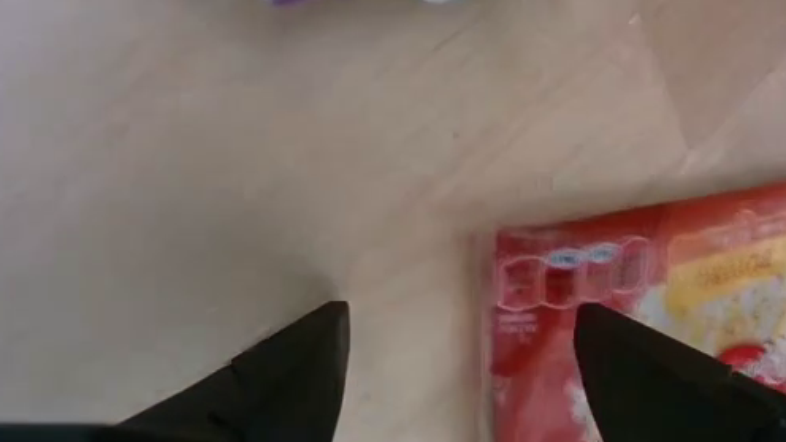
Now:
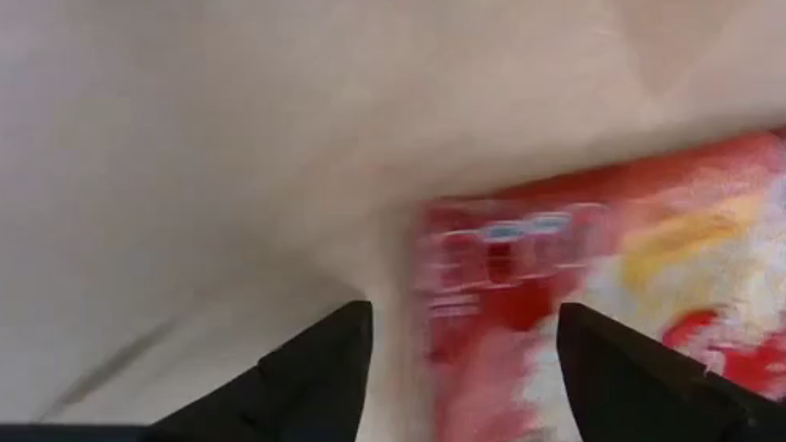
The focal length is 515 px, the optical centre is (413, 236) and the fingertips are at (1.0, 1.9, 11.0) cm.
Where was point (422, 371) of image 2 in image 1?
[488, 384]
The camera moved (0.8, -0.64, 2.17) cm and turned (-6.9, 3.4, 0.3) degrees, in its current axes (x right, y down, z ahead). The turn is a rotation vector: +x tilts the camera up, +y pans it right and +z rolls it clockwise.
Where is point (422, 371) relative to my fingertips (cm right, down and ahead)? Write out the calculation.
Same point in image 1: (488, 384)
Lens distortion: small
With the camera's turn undone = (488, 384) rotated by (6.9, -3.4, -0.3) degrees = (456, 318)
Parallax in y = 318 - 371 = -53 px
Pixels from centre = 318 - 236 = 82 px
Depth = (focal length · move down - pixels from centre · move ahead) / parallax = (515 · (-0.64) - 82 · 2.17) / (-53) = (-329.6 - 177.94) / (-53) = -507.54 / (-53) = 9.6 cm
Right of the camera = (x - centre x) · depth / focal length = (422 - 413) · 9.6 / 515 = 0.2 cm
Down from the camera = (y - centre y) · depth / focal length = (371 - 236) · 9.6 / 515 = 2.5 cm
From the fingertips = (right, down, depth) - fingertips = (0.2, 2.5, 9.6) - (1.0, 1.9, 11.0) = (-0.8, 0.6, -1.4) cm
Between the fingers? yes
